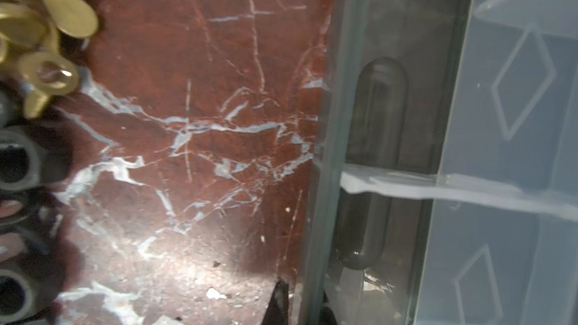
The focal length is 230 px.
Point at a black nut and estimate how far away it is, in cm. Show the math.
Position in the image: (24, 155)
Endpoints: (25, 125), (25, 189)
Apparent span = 189 - 125 = 64 px
Real span ≈ 2.4 cm
Depth = focal length × real span / apparent span = 230 × 2.4 / 64 = 8.6 cm
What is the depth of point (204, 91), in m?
0.106
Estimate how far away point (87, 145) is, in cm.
10.4
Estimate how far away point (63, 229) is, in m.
0.106
